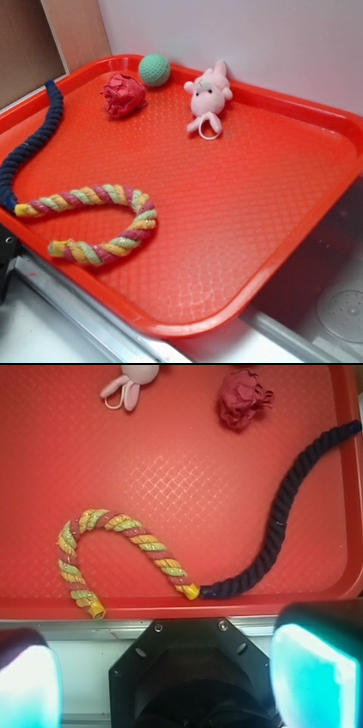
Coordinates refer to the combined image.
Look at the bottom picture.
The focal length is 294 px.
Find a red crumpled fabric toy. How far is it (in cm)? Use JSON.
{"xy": [242, 398], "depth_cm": 24.6}
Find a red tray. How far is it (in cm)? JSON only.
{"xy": [32, 459], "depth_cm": 27.9}
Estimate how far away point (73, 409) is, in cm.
28.3
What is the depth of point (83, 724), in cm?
27.0
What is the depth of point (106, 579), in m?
0.274
